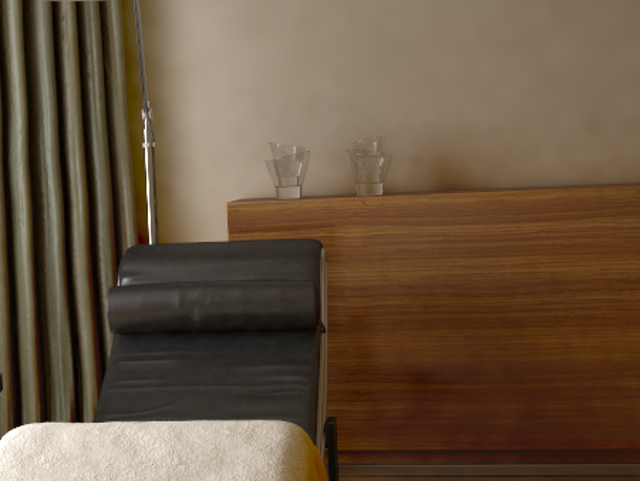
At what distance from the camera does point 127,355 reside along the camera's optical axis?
3339 millimetres

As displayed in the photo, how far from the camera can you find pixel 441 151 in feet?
14.6

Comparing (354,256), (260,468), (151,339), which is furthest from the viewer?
(354,256)

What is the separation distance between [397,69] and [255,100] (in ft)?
1.67

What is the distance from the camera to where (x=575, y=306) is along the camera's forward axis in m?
4.02

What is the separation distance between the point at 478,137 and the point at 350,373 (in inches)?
38.3

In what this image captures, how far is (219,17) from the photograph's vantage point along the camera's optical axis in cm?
446

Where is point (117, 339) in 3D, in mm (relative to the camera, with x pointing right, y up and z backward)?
(-554, -271, -3406)

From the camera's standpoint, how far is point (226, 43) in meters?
4.46

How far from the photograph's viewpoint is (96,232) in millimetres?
4221

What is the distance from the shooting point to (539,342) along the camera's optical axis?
403 cm

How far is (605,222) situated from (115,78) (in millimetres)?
1668

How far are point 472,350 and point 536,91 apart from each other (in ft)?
3.19

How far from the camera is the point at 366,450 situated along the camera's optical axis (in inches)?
162

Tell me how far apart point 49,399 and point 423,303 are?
1277 mm

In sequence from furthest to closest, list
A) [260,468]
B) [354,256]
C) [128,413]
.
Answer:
[354,256]
[128,413]
[260,468]

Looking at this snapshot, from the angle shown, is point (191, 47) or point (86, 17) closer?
point (86, 17)

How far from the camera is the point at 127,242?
429cm

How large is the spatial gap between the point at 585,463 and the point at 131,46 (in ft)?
6.87

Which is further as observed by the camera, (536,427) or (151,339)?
(536,427)

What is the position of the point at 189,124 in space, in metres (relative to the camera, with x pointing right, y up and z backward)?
(-0.47, 0.42, -4.49)

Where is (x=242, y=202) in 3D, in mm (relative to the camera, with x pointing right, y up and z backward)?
(-251, 122, -4056)

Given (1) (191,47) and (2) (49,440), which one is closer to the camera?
(2) (49,440)
